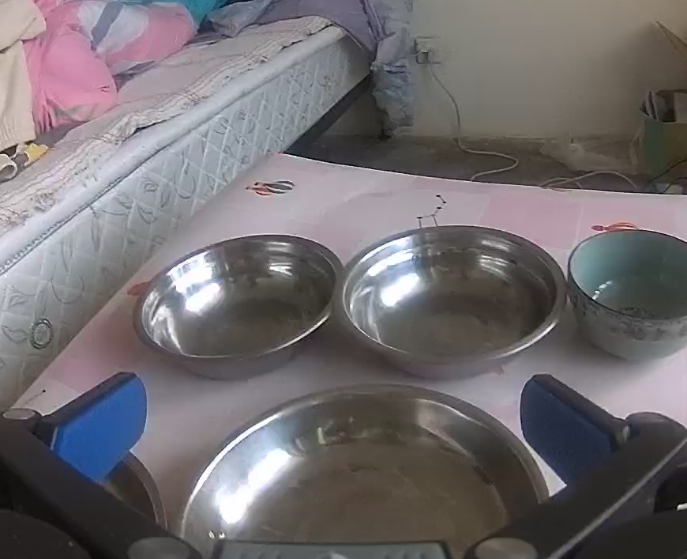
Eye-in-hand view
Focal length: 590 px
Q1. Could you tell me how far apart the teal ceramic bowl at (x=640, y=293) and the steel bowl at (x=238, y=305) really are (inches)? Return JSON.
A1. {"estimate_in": 13.0}

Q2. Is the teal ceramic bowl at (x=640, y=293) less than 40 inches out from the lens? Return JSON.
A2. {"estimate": true}

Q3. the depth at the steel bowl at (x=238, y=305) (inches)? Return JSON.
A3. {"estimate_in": 19.3}

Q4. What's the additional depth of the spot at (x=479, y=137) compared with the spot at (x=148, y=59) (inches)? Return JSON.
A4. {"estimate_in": 26.1}

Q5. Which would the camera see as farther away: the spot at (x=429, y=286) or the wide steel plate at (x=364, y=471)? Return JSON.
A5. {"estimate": "spot at (x=429, y=286)"}

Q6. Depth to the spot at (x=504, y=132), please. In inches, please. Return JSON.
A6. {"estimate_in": 74.8}

